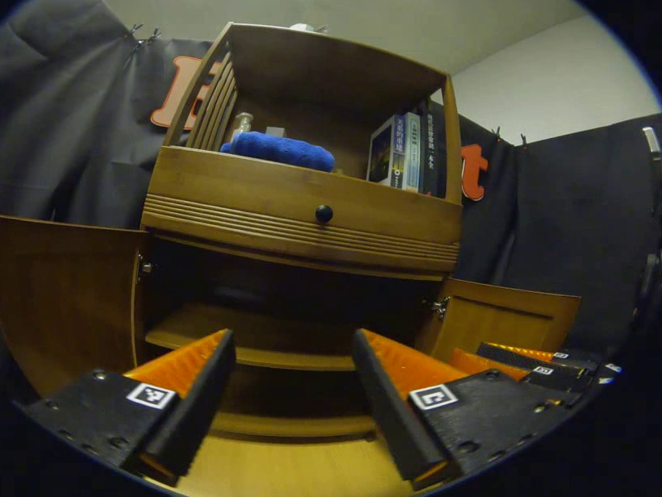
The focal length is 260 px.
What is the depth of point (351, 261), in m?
0.360
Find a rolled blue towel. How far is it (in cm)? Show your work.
Location: (278, 150)
Opposite edges: (232, 140), (335, 159)
Span in the image = √((335 − 232)² + (159 − 140)²) = 105 px
Actual span ≈ 17.1 cm
Depth = focal length × actual span ÷ span in the image = 260 × 17.1 ÷ 105 = 42.3 cm
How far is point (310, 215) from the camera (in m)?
0.360
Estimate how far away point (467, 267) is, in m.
0.833
